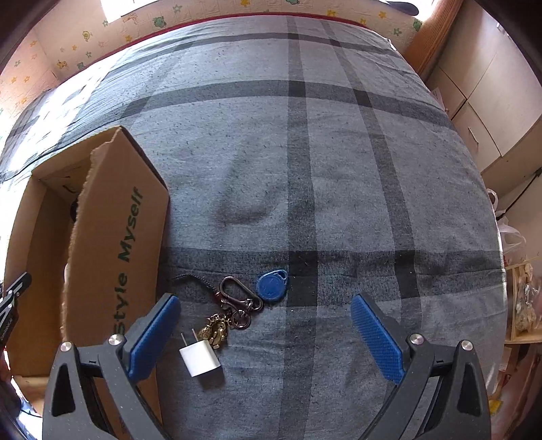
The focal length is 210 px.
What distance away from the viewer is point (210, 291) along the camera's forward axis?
19.1cm

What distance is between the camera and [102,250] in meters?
0.115

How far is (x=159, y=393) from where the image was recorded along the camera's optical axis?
0.503 feet

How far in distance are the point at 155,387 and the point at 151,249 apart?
0.487 ft

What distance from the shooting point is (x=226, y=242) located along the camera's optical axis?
205 millimetres

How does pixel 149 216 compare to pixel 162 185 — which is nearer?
pixel 149 216

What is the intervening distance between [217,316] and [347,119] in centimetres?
30.5

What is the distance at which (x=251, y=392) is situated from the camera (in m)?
0.157

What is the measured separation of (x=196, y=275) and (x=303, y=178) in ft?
0.500

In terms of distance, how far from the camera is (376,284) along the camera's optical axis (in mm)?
183

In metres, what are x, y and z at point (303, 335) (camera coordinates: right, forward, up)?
(0.033, 0.174, -0.092)

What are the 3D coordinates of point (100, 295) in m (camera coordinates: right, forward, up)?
(-0.118, 0.108, -0.043)

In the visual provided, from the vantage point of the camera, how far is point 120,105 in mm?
300

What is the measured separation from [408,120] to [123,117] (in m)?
0.522

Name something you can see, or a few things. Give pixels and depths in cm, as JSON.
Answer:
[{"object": "cardboard box", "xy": [118, 257], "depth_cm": 13.3}]

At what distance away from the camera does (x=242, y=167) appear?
232 mm

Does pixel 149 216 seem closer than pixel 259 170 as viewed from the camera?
Yes

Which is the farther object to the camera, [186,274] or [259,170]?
[259,170]
